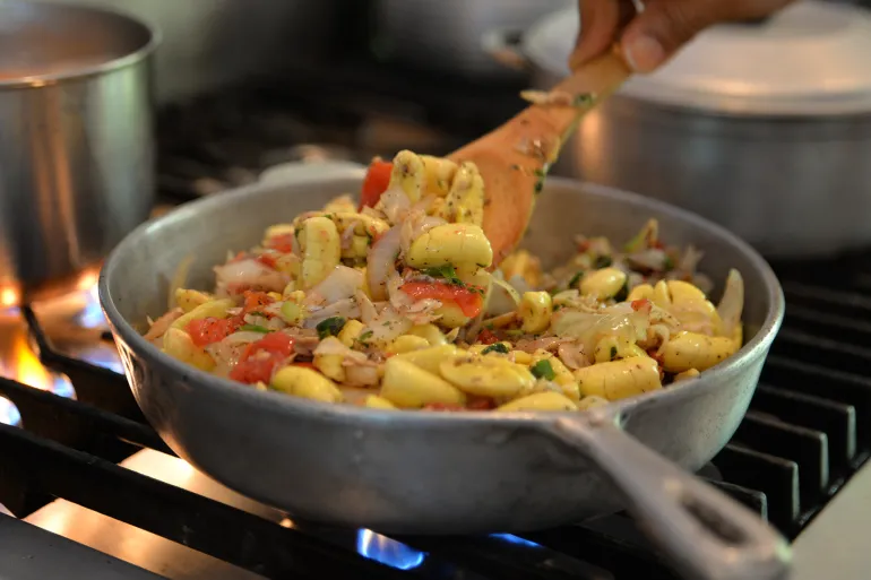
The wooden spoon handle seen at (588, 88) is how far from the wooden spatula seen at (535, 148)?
4.2 centimetres

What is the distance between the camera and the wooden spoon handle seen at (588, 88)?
67.0 centimetres

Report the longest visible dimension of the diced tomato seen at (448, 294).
3.1 centimetres

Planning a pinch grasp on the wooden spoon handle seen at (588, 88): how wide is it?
1.8 centimetres

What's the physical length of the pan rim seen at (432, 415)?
23.1 centimetres

